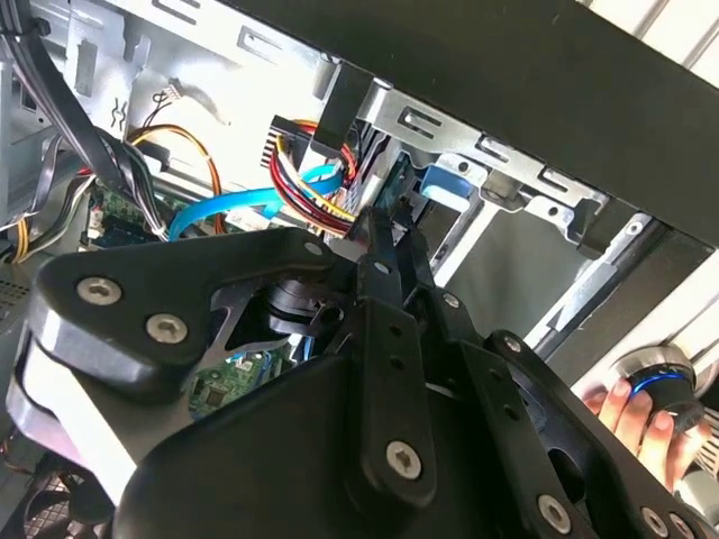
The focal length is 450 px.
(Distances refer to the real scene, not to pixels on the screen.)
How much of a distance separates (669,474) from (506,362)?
411 mm

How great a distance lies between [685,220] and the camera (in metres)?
0.132

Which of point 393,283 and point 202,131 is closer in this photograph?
point 393,283

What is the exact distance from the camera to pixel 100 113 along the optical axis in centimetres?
23.2

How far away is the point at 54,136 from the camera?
226mm

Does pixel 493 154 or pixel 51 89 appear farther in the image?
pixel 51 89

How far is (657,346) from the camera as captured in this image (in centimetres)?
39.2

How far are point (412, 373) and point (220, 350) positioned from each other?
4.2 centimetres

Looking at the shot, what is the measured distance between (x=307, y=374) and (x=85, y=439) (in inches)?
1.37

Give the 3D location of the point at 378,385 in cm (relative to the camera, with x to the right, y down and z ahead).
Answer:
(0.3, 2.0, 7.5)

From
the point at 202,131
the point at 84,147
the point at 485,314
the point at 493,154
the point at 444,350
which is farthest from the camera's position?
the point at 202,131

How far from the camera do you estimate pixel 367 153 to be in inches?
7.96

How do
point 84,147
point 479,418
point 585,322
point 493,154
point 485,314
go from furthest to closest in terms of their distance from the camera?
point 485,314, point 84,147, point 585,322, point 493,154, point 479,418

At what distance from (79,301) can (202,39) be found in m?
0.079

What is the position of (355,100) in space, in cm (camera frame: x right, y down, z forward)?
(0.0, -4.6, 12.1)

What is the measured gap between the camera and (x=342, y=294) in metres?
0.112

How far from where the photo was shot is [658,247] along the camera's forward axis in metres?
0.139

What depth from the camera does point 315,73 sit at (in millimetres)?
118

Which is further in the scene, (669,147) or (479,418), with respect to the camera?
(669,147)

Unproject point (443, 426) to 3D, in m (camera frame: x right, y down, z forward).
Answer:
(0.016, 0.029, 0.082)

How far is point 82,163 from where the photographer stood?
0.265m

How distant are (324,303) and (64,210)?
284mm

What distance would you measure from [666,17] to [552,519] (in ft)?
1.013
